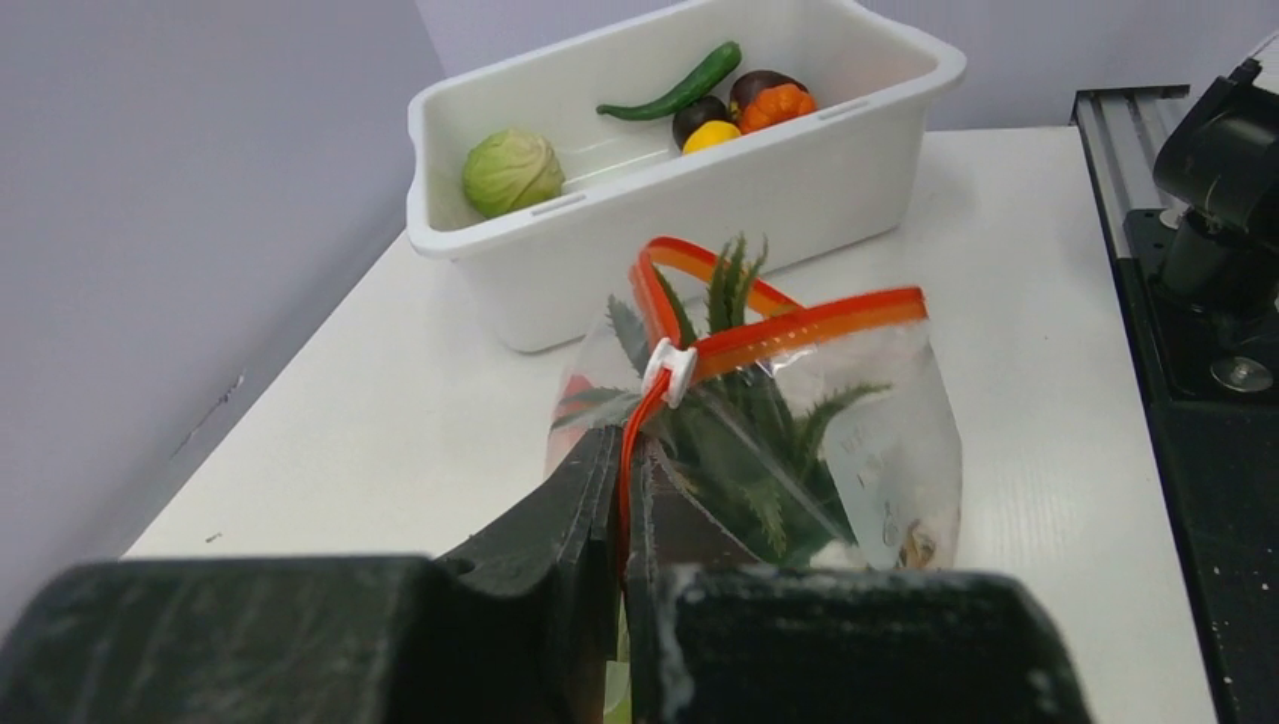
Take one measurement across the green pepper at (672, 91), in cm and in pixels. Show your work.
True size ≈ 14.2 cm
Edge pixels: (619, 118), (740, 57)
Apparent size = √((740 − 619)² + (118 − 57)²) = 136 px
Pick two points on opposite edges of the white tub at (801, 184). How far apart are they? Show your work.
True size ≈ 41.5 cm
Edge pixels: (410, 242), (964, 61)
Apparent size = √((964 − 410)² + (242 − 61)²) = 583 px
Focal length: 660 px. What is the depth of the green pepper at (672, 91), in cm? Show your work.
Depth = focal length × true size / apparent size = 660 × 14.2 / 136 = 68.9 cm
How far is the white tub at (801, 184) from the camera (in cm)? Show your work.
Depth = focal length × true size / apparent size = 660 × 41.5 / 583 = 47.0 cm
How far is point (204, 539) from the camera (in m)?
0.50
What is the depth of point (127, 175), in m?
0.53
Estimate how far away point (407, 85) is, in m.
0.81
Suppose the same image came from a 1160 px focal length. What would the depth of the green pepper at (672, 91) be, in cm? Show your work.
Depth = focal length × true size / apparent size = 1160 × 14.2 / 136 = 121.1 cm
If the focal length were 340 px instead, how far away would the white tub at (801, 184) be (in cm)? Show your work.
Depth = focal length × true size / apparent size = 340 × 41.5 / 583 = 24.2 cm
